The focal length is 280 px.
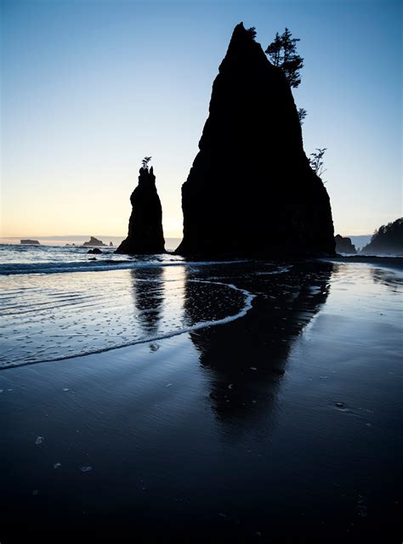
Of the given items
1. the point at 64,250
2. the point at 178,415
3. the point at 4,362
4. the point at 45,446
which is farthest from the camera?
the point at 64,250

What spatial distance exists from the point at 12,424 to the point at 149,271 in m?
16.7

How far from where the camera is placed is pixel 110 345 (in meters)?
4.10

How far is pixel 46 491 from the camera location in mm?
1604

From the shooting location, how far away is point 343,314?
247 inches

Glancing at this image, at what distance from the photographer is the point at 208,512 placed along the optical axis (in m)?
1.47

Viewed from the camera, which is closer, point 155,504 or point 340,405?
point 155,504

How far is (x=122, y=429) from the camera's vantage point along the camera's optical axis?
2.19 metres

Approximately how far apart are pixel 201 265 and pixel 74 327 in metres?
19.6

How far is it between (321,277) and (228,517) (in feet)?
47.0

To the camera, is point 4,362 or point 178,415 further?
point 4,362

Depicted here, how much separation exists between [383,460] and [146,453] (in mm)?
1577

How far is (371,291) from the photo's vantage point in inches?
386

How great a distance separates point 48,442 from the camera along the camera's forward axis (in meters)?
2.03

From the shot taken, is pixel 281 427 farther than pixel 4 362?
No

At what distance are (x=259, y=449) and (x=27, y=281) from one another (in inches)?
486

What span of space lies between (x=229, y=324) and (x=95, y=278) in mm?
10041

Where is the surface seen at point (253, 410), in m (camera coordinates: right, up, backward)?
(0.47, -1.23, -2.48)

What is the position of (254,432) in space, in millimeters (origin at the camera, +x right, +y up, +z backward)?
(412, -1244, -2164)

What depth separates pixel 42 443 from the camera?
2016 millimetres

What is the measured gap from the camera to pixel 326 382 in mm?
2998

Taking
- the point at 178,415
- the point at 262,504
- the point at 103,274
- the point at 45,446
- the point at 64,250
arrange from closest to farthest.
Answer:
the point at 262,504, the point at 45,446, the point at 178,415, the point at 103,274, the point at 64,250

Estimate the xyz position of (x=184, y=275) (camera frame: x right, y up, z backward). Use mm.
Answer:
(-917, -212, -15422)
